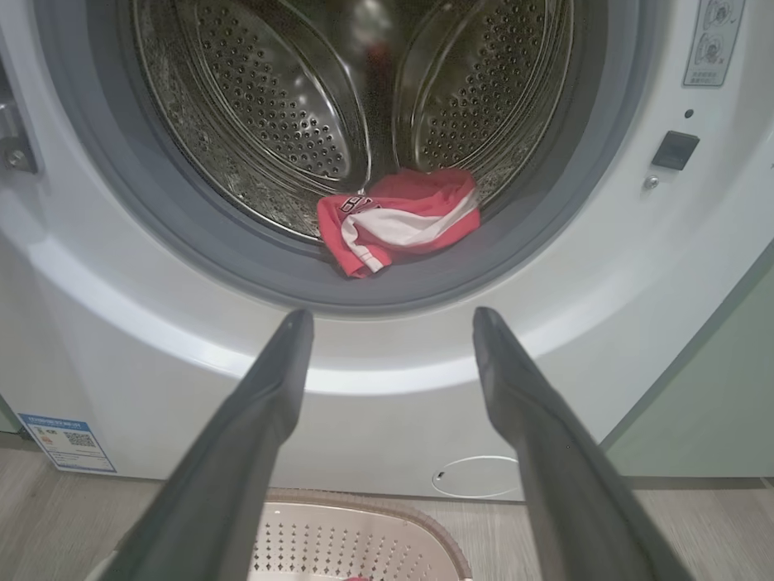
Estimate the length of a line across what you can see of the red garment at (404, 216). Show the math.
Physical size ≈ 14.2 cm
Edges: (326, 243), (476, 192)
Apparent size = √((476 - 326)² + (243 - 192)²) = 158 px
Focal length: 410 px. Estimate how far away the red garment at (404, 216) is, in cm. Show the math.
Distance = focal length · physical size / apparent size = 410 · 14.2 / 158 = 36.8 cm
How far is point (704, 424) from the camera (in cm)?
47.1
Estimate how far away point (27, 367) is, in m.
0.354
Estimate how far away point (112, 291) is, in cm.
31.8
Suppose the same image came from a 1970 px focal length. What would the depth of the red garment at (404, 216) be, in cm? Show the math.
Distance = focal length · physical size / apparent size = 1970 · 14.2 / 158 = 177.1 cm
